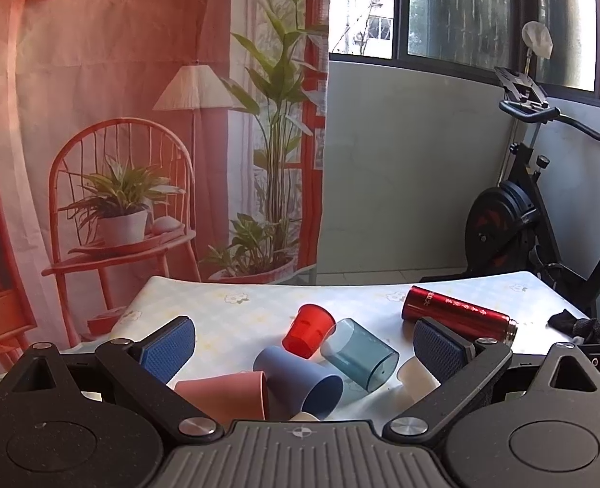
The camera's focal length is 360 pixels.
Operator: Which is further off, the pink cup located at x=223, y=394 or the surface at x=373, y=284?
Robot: the surface at x=373, y=284
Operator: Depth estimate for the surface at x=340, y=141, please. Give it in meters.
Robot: 1.471 m
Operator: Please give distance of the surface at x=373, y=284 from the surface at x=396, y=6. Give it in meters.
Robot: 1.324 m
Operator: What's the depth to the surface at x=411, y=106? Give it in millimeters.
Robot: 1439 mm
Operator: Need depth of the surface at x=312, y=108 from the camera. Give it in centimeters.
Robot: 113.1 cm
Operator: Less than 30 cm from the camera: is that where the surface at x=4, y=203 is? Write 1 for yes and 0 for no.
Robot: 0
